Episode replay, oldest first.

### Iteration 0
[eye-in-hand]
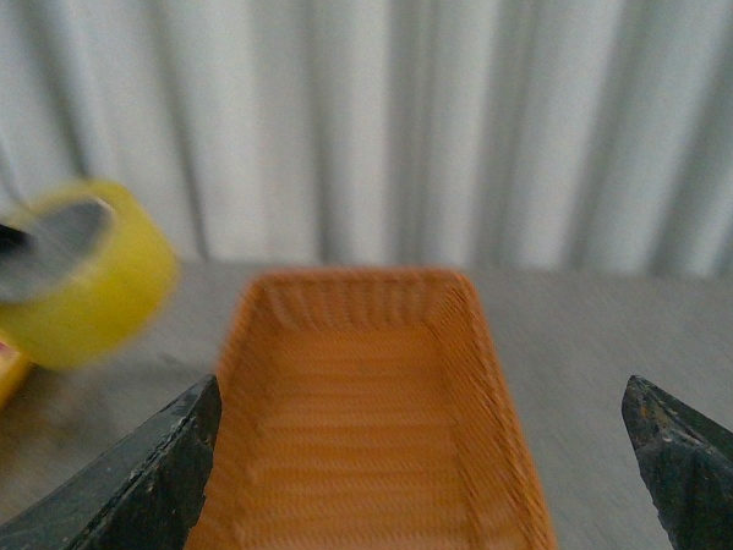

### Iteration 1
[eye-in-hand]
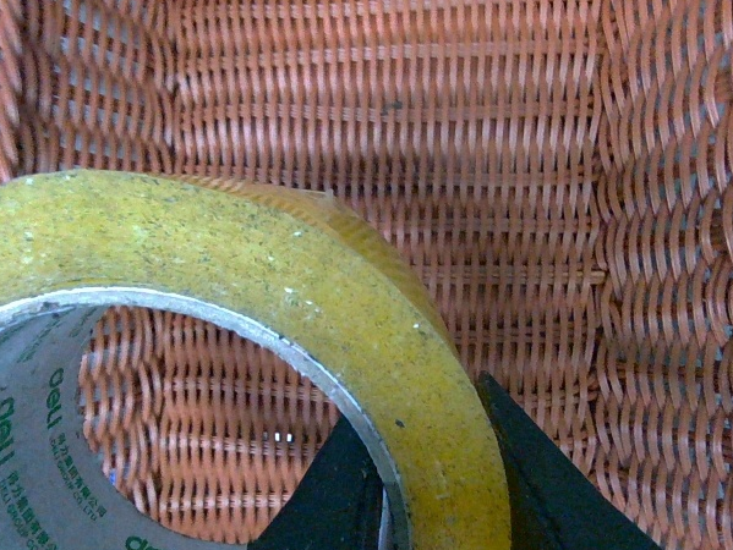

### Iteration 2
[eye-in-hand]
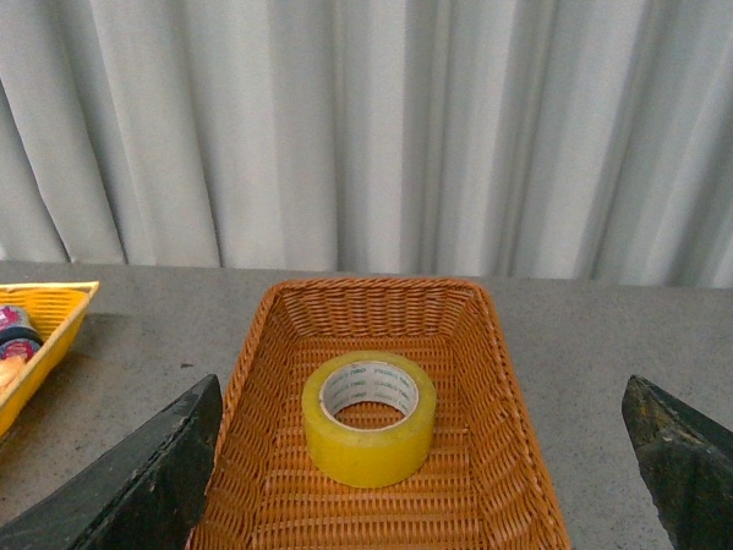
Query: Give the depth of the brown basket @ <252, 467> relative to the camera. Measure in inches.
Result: 15.3 in
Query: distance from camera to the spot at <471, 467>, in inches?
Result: 16.0 in
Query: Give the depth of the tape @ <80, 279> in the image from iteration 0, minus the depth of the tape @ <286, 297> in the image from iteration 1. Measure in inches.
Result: 7.5 in
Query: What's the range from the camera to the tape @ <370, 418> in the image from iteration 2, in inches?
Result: 17.8 in
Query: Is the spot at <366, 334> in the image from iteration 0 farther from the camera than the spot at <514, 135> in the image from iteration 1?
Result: Yes
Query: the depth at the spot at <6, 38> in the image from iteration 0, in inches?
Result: 21.1 in
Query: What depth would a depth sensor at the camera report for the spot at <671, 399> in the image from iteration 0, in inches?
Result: 3.5 in
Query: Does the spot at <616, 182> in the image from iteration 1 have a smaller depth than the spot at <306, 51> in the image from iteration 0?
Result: Yes
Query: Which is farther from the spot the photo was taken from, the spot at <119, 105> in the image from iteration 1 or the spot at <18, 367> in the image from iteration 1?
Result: The spot at <119, 105> in the image from iteration 1
